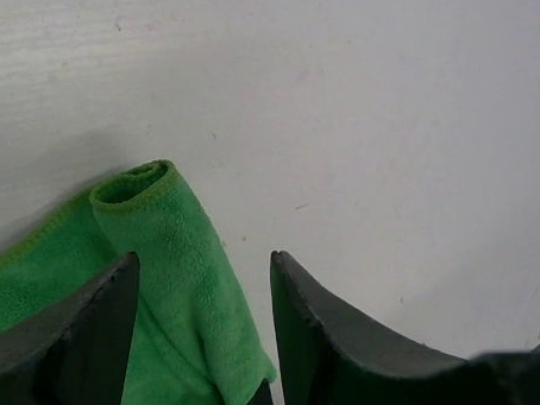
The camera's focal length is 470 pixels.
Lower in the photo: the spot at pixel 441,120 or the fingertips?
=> the fingertips
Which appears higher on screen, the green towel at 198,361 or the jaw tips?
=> the jaw tips
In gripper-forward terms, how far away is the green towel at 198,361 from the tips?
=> around 0.009 meters
